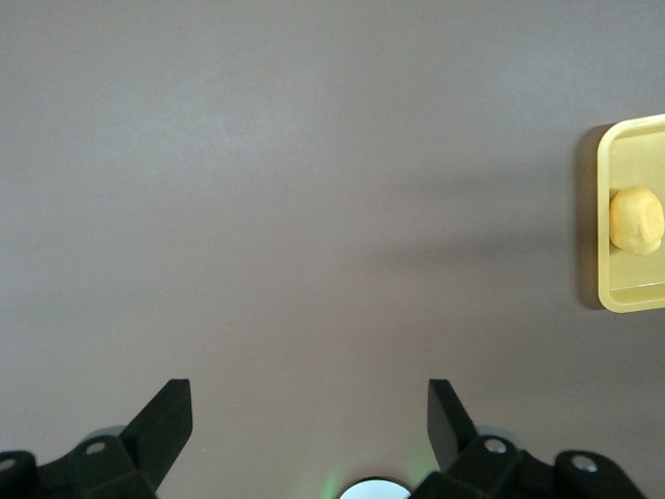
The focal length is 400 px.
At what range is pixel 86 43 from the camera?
520 millimetres

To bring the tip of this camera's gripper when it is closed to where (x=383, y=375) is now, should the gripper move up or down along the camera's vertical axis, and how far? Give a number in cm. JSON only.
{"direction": "down", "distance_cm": 12.5}

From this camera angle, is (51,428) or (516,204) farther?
(51,428)

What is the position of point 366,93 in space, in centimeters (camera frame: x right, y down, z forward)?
(4.0, -20.9, 52.1)

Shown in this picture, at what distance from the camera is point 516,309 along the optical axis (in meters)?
0.587

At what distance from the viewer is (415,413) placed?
63.2 cm

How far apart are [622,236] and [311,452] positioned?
0.561m

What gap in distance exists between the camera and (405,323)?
59.7 centimetres

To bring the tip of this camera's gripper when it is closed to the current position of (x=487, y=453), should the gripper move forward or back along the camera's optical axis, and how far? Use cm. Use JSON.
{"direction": "back", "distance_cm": 6.2}

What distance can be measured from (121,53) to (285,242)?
1.072 feet

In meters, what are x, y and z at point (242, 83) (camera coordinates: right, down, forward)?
(-0.122, -0.222, 0.524)

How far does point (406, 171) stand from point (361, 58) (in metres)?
0.154

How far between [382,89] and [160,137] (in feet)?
1.003

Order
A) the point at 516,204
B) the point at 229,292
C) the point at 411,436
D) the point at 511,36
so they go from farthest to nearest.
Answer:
the point at 411,436, the point at 229,292, the point at 516,204, the point at 511,36

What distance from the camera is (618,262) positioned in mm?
566

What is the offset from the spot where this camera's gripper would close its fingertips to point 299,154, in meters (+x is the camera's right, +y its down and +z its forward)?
(-0.038, -0.197, 0.379)

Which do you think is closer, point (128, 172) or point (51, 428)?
point (128, 172)

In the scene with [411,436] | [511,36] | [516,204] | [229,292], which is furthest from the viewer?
[411,436]

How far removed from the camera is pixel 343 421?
64.2cm

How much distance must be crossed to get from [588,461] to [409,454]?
2.045 feet

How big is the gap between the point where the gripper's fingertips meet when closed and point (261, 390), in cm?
50.8

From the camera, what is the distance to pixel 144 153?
1.812ft

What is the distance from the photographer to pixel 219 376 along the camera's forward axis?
63.4 cm

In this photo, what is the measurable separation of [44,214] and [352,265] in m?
0.455

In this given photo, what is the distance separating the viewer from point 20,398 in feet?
2.173

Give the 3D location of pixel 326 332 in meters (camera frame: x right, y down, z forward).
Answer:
(-0.013, 0.117, 0.606)

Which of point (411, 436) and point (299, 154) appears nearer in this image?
point (299, 154)
